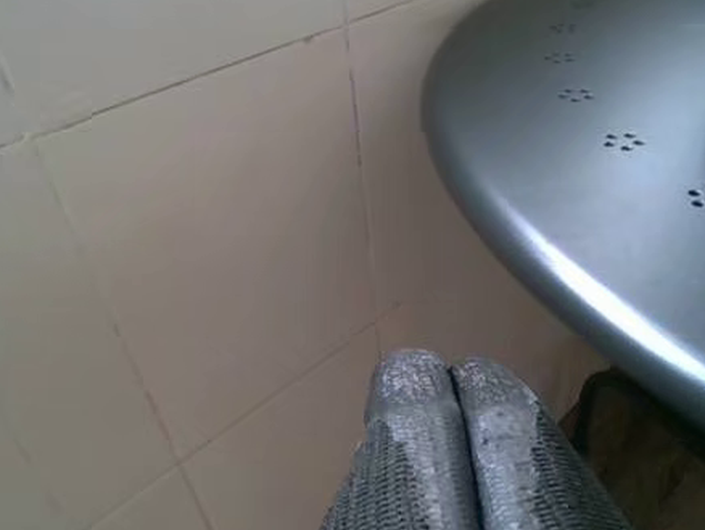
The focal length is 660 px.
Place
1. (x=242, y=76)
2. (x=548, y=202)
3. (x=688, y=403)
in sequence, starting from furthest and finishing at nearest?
1. (x=242, y=76)
2. (x=548, y=202)
3. (x=688, y=403)

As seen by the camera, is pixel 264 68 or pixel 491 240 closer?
pixel 491 240

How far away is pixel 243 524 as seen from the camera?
0.548m

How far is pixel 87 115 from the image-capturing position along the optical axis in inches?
13.30

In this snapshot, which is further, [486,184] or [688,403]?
[486,184]

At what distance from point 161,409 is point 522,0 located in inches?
14.73

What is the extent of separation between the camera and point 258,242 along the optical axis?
0.450 metres

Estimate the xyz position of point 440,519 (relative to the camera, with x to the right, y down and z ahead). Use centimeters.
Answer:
(0.8, 2.4, 5.9)

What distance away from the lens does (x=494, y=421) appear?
0.232 ft

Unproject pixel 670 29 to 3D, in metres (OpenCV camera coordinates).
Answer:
(0.190, -0.141, 0.386)

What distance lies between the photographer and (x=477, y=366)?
84 mm

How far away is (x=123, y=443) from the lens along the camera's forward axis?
0.434 metres

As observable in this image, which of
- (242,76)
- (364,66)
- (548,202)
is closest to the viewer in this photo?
(548,202)

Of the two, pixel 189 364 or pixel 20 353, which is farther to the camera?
pixel 189 364

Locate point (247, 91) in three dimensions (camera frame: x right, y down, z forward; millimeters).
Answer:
(-61, -101, 395)

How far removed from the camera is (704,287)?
193mm

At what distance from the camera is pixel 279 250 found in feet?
1.530

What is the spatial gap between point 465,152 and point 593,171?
5.6 centimetres

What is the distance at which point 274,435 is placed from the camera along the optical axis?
536 mm

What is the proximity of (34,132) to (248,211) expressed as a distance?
141mm

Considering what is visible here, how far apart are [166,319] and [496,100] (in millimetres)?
241

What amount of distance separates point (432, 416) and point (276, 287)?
41.1cm

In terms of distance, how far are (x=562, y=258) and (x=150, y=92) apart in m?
0.240
